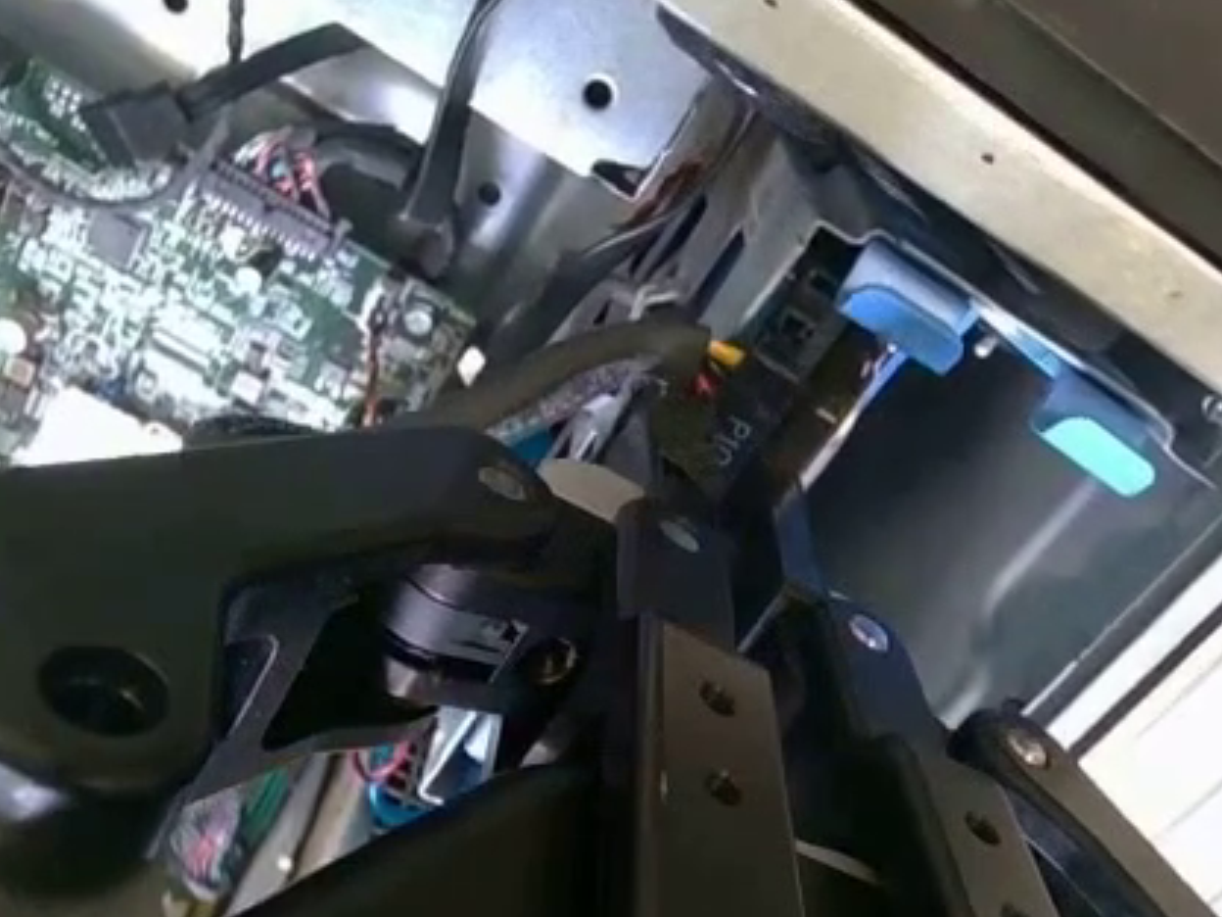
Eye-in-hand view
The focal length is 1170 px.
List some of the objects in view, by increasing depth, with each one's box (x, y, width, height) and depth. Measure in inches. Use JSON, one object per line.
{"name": "blue plastic latch", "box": [840, 241, 138, 135], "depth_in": 5.6}
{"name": "blue plastic latch", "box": [1031, 373, 126, 127], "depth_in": 5.8}
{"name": "black cable", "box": [179, 24, 188, 99], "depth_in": 9.6}
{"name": "black cable", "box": [300, 123, 120, 65], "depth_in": 10.4}

